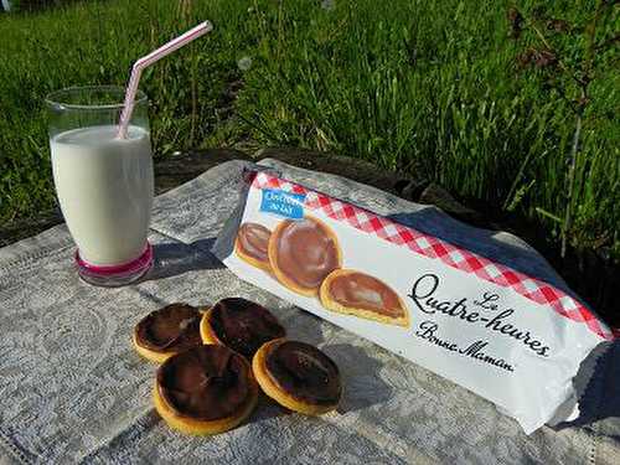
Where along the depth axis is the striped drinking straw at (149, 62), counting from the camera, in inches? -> 21.5 inches
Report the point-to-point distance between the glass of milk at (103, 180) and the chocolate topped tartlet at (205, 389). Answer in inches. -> 6.3 inches
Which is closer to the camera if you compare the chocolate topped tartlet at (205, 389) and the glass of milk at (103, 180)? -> The chocolate topped tartlet
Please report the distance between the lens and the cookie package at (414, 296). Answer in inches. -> 20.9 inches
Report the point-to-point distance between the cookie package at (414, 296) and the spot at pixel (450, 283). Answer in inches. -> 0.9 inches
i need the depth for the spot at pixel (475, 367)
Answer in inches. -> 20.4 inches
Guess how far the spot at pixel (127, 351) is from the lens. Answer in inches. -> 21.4 inches
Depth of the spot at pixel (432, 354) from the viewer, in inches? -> 20.9 inches
